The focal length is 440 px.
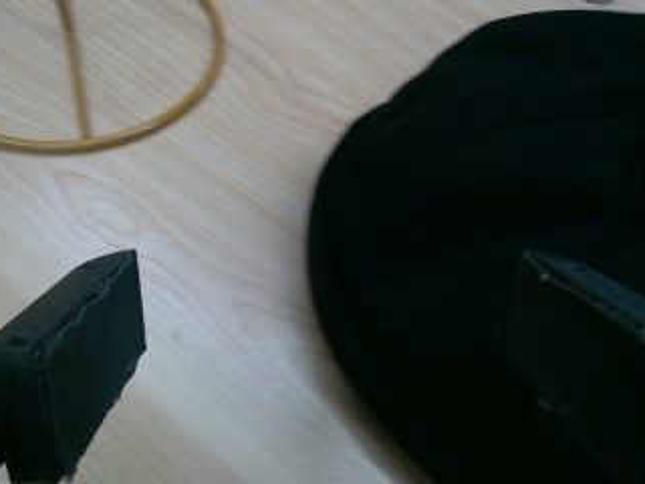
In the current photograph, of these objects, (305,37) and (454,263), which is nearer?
(454,263)

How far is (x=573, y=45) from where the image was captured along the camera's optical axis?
13.5 centimetres

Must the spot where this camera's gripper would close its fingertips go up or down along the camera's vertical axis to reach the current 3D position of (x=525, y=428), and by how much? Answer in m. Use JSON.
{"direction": "down", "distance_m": 0.046}

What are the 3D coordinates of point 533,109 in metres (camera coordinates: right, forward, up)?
(0.059, 0.128, 0.037)

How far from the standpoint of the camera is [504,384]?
124 mm

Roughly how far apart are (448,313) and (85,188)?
0.506 ft

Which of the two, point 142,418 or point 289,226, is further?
point 289,226

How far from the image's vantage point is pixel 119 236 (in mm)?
176

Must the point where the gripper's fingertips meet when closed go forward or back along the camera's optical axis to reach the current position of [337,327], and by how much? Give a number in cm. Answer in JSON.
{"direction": "forward", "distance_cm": 5.1}

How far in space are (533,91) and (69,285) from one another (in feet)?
0.421

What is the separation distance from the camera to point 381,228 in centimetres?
14.9

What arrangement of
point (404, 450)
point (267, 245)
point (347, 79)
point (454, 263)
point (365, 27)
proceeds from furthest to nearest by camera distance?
1. point (365, 27)
2. point (347, 79)
3. point (267, 245)
4. point (404, 450)
5. point (454, 263)

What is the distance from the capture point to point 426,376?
0.145m

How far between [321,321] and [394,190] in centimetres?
6.0

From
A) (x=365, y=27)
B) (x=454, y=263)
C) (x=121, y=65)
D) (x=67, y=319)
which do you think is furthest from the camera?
(x=365, y=27)

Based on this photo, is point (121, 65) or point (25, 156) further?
point (121, 65)

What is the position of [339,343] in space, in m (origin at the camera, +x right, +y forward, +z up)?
(0.006, 0.164, -0.038)

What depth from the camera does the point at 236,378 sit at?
0.162 metres

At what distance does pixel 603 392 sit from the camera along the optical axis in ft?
0.226

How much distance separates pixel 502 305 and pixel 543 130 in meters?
0.050

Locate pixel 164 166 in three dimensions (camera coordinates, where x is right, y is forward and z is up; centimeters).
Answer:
(-7.3, 19.6, 3.5)

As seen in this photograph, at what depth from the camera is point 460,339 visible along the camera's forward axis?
0.453 feet

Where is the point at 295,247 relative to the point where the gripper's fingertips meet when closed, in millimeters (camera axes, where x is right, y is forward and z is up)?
(-12, 80, 4)

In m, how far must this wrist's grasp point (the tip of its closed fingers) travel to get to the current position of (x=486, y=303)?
0.050

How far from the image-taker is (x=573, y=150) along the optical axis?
0.124m

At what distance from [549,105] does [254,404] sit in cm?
13.5

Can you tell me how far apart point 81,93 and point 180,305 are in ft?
0.390
